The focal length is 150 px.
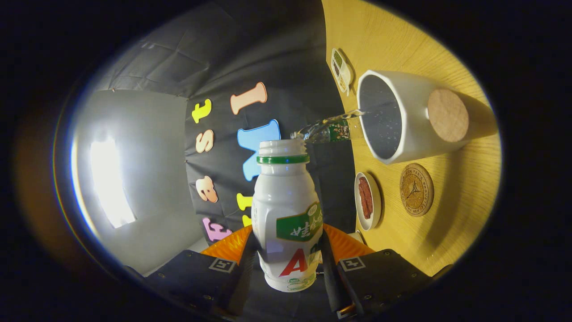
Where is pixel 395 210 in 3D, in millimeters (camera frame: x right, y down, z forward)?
(191, 91, 205)

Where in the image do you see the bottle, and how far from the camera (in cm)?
[286, 214], 9.0 cm

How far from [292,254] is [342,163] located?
64.2cm

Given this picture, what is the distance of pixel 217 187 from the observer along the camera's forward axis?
971 millimetres

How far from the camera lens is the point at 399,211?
7.32 inches

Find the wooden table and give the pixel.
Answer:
[464, 196]

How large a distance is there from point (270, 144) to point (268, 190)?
36mm

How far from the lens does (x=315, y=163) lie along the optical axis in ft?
2.355

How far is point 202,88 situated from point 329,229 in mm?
1369

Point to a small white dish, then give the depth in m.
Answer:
(367, 201), 0.329 m

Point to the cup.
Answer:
(415, 120)

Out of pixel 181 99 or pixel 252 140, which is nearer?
pixel 252 140

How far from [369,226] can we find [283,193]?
32.0 cm

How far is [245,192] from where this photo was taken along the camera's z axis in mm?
889

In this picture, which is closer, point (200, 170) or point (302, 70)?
point (302, 70)

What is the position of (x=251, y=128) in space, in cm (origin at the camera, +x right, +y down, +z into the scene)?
(-23.3, -26.7, 84.8)

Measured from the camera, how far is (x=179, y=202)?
110.0 cm

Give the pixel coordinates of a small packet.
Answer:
(342, 71)

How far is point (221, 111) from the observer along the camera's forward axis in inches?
36.41

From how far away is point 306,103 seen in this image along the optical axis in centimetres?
72.8

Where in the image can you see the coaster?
(416, 189)

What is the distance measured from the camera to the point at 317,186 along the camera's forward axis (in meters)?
0.718

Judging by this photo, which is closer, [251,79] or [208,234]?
[251,79]
